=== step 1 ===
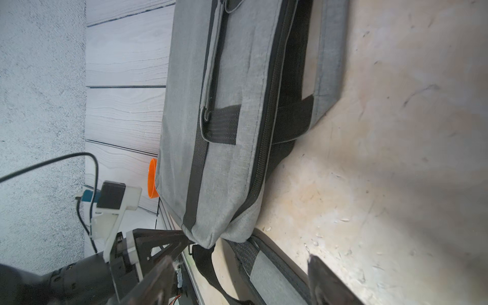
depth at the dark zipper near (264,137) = 140 millimeters
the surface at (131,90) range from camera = 495 millimeters
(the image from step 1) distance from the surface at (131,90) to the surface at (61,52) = 167 millimeters
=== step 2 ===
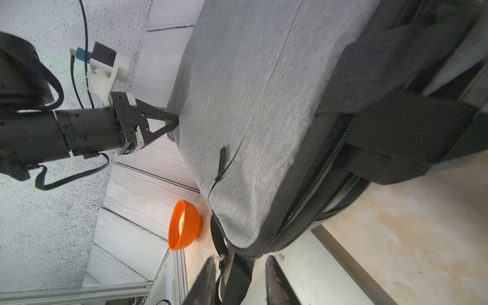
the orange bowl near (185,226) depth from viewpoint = 381 millimeters
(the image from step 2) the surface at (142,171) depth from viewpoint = 416 millimeters
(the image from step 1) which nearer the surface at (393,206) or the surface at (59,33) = the surface at (393,206)
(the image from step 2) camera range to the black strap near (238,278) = 230 millimeters
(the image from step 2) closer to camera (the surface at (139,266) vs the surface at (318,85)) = the surface at (318,85)
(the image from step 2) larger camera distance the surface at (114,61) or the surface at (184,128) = the surface at (184,128)
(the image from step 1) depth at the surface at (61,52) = 434 millimeters
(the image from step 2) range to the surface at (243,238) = 132 millimeters
